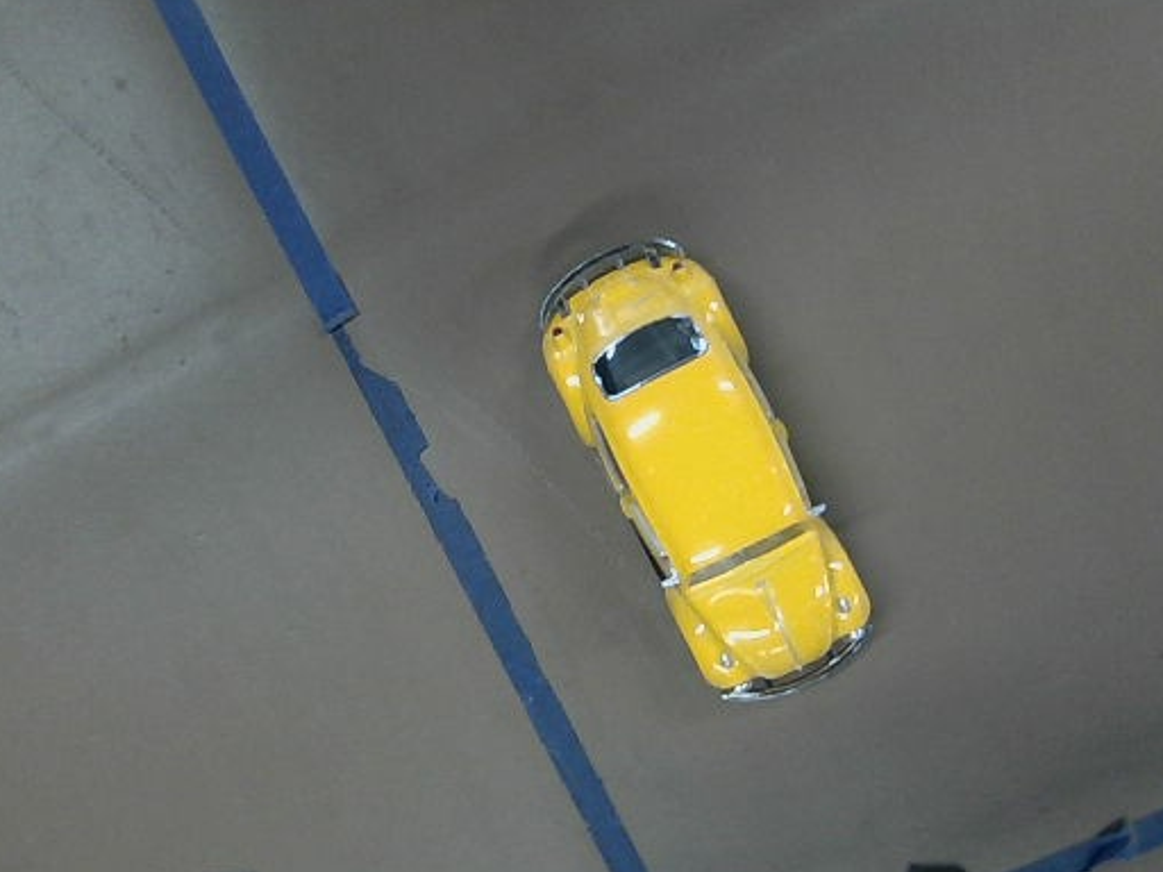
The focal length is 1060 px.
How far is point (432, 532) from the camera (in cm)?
30.2
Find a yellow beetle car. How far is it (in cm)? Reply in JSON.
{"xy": [646, 357], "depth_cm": 25.5}
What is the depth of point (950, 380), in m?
0.283
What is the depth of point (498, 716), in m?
0.310
